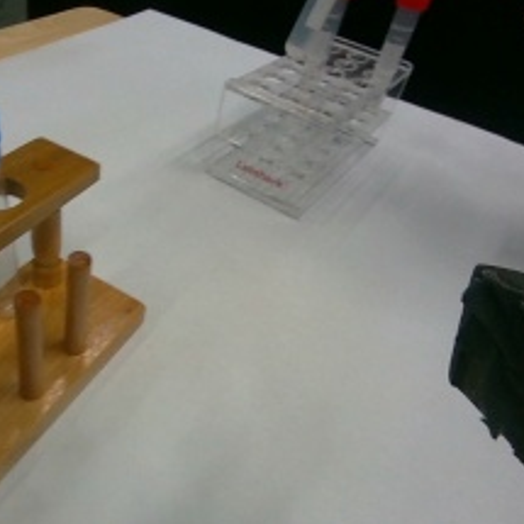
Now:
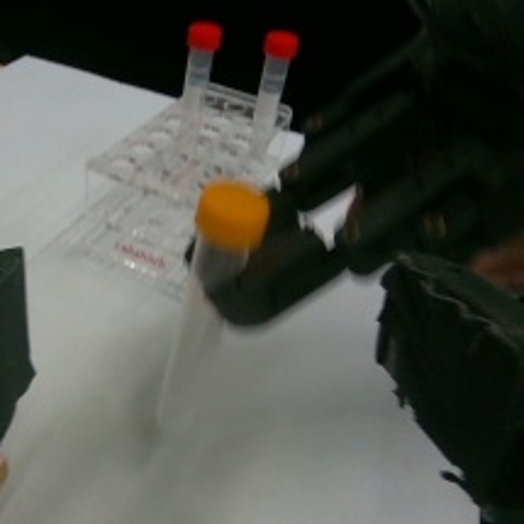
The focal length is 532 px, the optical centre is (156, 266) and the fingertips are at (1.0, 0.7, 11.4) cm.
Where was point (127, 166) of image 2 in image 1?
[263, 91]
